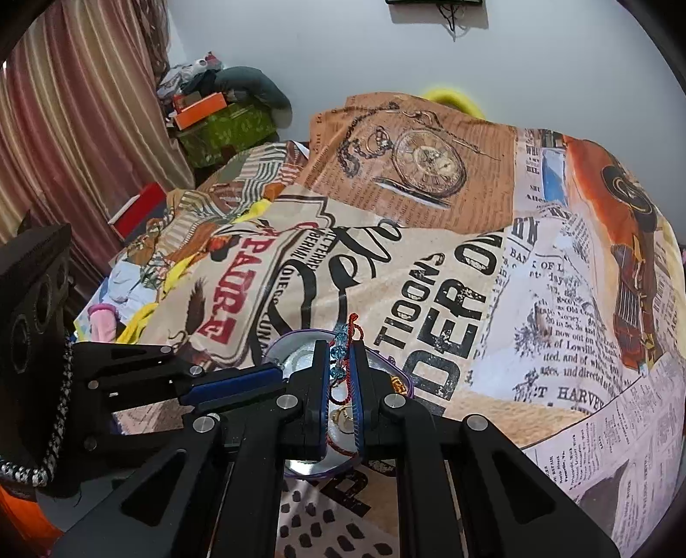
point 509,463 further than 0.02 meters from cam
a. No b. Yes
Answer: b
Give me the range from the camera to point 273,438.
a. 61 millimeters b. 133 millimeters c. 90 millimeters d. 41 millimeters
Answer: a
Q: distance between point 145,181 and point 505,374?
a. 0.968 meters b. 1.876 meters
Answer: b
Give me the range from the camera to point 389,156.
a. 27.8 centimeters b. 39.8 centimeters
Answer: b
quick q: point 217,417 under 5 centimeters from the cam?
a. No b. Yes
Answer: a
